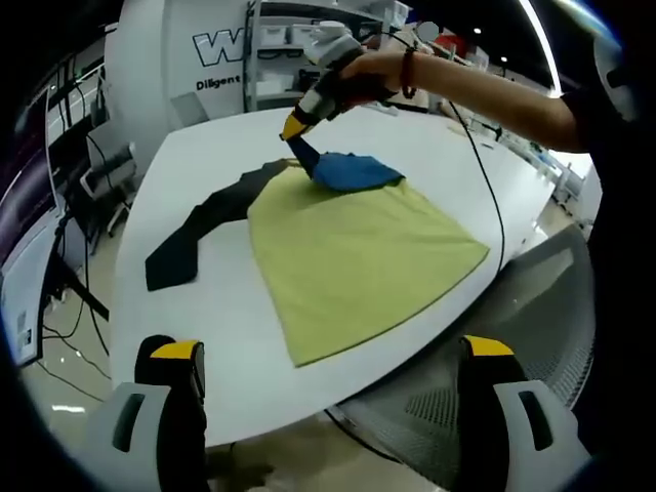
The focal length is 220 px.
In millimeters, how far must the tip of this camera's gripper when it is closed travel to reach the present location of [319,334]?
106

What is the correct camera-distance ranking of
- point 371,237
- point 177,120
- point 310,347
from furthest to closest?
1. point 177,120
2. point 371,237
3. point 310,347

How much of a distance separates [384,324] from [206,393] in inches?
8.36

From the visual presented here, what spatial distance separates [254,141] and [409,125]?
797mm

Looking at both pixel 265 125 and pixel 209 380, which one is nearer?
pixel 209 380

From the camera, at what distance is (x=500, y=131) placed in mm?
1425

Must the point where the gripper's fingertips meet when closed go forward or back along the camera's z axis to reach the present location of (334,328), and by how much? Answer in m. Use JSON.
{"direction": "forward", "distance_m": 0.102}

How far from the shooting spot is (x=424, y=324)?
0.772 ft

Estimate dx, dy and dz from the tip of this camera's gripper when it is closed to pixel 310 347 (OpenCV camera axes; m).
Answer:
(-0.021, 0.056, 0.084)

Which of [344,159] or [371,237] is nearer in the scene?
[371,237]

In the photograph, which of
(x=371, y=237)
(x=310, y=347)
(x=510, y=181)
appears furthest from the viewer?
(x=510, y=181)

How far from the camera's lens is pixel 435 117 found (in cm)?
139.5

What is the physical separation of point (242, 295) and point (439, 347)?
0.244 m

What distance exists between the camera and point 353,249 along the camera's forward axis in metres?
0.309

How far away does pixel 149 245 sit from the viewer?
275mm

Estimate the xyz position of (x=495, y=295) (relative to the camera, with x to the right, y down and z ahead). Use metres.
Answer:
(0.259, 0.079, 0.267)

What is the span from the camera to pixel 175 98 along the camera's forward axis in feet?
3.705

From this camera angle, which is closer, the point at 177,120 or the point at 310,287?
the point at 310,287

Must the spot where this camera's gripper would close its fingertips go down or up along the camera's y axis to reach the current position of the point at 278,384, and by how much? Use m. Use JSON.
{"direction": "down", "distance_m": 0.086}

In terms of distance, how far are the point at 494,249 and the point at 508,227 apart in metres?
0.145

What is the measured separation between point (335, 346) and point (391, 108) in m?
1.307

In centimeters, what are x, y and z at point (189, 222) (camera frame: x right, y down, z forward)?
(-23.6, -3.8, 30.1)

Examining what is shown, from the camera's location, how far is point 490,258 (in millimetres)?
324

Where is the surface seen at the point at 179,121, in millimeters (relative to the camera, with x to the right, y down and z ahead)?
(-1240, -1011, 1217)

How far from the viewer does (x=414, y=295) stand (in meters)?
0.263

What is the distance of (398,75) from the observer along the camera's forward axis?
0.199 m

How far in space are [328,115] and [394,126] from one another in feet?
2.516
